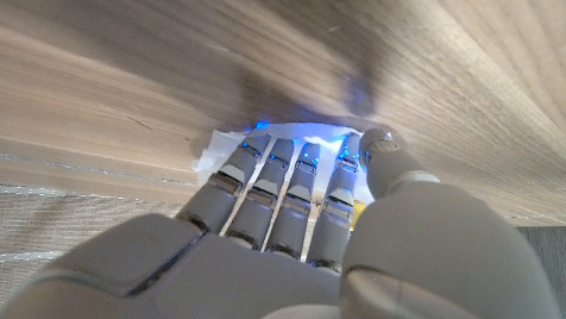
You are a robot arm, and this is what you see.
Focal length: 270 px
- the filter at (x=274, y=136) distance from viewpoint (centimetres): 17.0
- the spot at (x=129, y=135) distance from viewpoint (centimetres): 22.3
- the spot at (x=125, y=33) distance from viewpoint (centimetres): 11.7
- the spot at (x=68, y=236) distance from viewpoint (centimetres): 53.6
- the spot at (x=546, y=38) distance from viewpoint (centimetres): 9.4
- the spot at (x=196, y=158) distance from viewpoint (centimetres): 27.3
